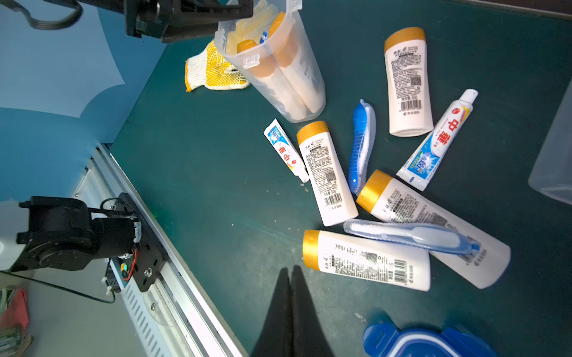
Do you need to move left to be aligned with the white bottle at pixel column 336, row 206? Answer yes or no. No
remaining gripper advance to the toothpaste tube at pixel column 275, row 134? I'd say 224mm.
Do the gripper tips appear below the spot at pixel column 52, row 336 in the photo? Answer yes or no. No.
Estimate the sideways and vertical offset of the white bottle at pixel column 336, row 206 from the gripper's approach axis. It's 55mm right and 48mm down.
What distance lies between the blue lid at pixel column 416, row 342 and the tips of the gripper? 177mm away.
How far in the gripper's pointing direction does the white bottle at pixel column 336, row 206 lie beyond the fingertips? About 120mm along the axis.
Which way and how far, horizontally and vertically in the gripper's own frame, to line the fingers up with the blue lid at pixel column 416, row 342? It's 117mm right and 127mm down.
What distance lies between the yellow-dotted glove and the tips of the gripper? It measures 411mm.
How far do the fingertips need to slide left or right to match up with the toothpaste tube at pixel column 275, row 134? My estimate is 19mm left.
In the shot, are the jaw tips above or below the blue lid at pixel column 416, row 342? The jaw tips appear above the blue lid at pixel column 416, row 342 in the shot.
